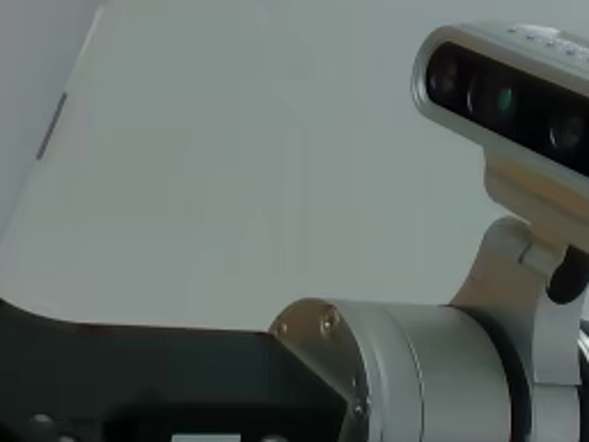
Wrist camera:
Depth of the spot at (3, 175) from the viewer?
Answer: 0.826 meters
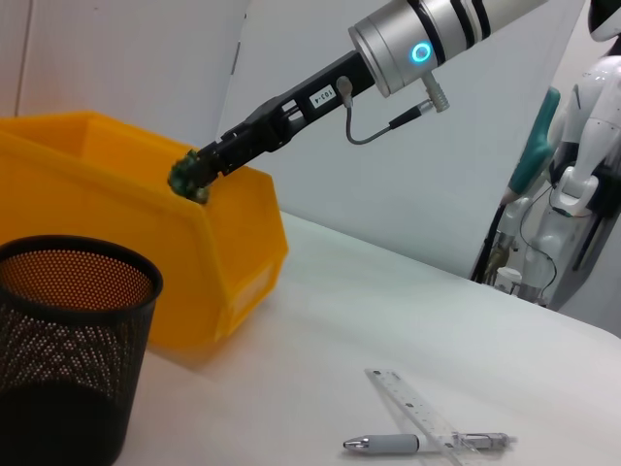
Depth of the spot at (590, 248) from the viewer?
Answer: 1.908 meters
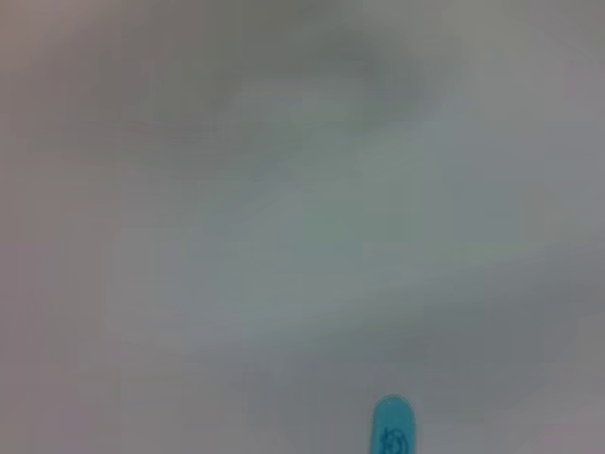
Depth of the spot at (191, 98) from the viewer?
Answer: 0.243 meters
